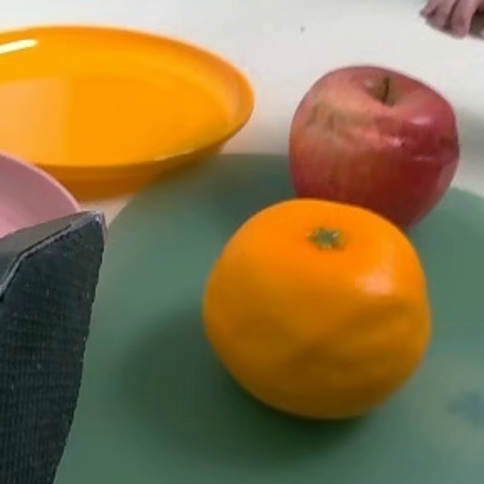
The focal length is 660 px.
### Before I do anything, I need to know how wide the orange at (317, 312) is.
7.0 centimeters

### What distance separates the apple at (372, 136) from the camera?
27.7 centimeters

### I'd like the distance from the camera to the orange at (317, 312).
19.2 centimeters

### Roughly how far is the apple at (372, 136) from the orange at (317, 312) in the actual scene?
10.6 centimeters

